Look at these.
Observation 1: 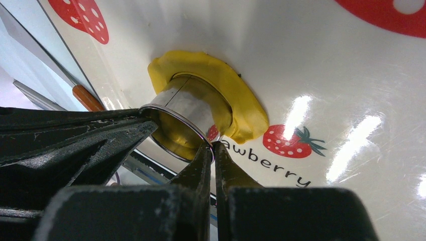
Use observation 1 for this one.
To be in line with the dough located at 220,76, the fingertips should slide 0.004 m right.
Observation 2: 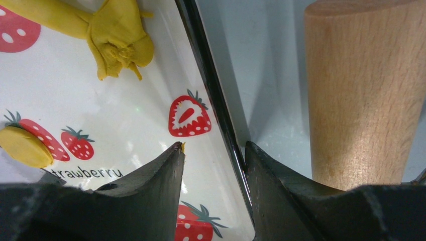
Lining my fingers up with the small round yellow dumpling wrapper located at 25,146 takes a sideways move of 0.178 m left.
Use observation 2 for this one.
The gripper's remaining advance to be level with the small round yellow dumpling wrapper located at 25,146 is 0.027 m.
